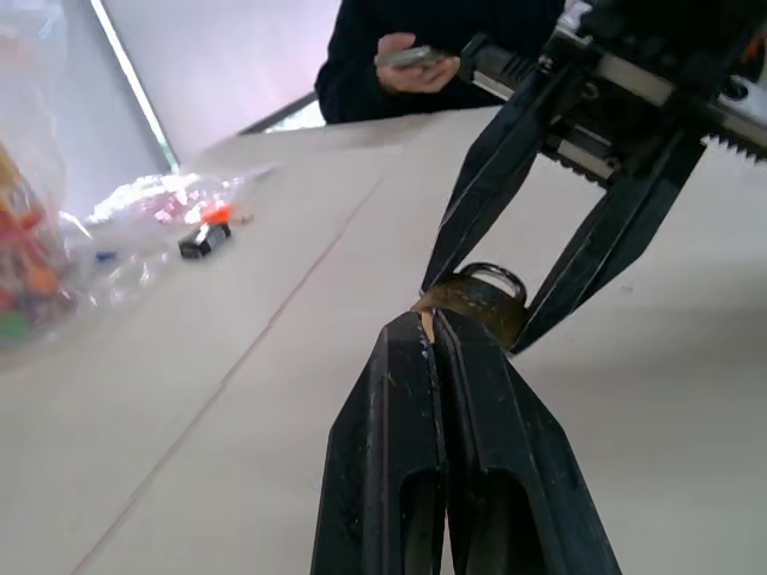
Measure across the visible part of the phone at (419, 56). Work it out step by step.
Real size ≈ 10.3 cm
Endpoints: (375, 58), (447, 55)
Apparent size = √((447 − 375)² + (58 − 55)²) = 72 px
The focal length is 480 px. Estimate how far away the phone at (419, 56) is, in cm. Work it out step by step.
Depth = focal length × real size ÷ apparent size = 480 × 10.3 ÷ 72 = 68.7 cm
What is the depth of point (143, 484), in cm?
23.8
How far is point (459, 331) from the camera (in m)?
0.078
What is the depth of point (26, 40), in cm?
36.8
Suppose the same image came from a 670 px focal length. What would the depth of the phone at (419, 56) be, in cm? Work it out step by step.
Depth = focal length × real size ÷ apparent size = 670 × 10.3 ÷ 72 = 95.8 cm
